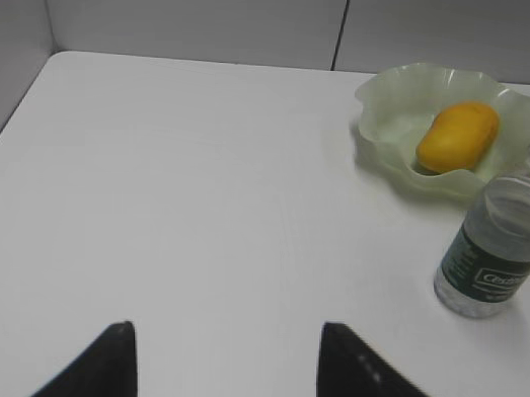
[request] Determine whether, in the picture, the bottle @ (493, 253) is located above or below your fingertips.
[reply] above
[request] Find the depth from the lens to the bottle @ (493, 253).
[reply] around 37.0 centimetres
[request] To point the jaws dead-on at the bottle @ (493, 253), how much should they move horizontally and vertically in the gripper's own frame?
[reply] right: 20.1 centimetres / down: 7.7 centimetres
